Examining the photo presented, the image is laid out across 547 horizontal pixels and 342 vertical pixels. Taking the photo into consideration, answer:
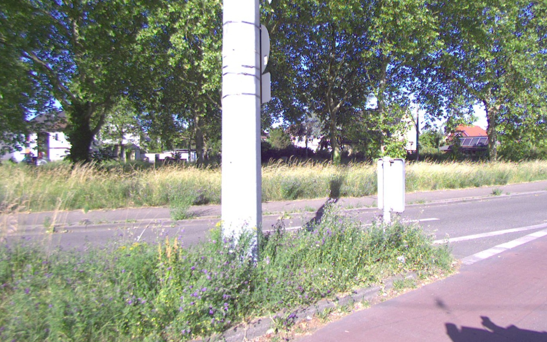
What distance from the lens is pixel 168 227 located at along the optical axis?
30.9 feet

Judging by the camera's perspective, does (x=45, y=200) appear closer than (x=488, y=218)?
No

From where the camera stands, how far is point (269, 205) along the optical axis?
39.8ft

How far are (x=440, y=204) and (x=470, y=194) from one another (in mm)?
2551

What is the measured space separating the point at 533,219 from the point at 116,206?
1116cm

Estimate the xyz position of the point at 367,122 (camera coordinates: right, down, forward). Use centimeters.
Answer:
(707, -349, 2915)

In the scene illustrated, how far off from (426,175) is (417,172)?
0.60 meters

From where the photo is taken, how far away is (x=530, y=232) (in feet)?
25.4

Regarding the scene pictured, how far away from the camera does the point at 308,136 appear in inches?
2511

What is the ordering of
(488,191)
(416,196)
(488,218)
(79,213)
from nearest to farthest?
(488,218), (79,213), (416,196), (488,191)

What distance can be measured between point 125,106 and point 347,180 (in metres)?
42.2

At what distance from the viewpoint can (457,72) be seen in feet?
95.0

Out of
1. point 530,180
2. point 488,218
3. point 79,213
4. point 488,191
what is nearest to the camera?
point 488,218

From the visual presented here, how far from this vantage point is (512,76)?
2199 centimetres

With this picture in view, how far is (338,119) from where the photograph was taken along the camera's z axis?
3837 cm

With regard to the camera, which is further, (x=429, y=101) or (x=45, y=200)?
(x=429, y=101)

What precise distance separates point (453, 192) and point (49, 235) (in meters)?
13.4

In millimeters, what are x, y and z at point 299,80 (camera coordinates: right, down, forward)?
(2203, -7224, 32471)

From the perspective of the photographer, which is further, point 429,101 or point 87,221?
point 429,101

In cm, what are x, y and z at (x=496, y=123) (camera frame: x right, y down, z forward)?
(1596, -328, 2730)

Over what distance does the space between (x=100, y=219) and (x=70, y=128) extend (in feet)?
43.2

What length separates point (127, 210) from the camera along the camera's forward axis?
36.9 ft

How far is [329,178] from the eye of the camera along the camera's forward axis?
14.8 m
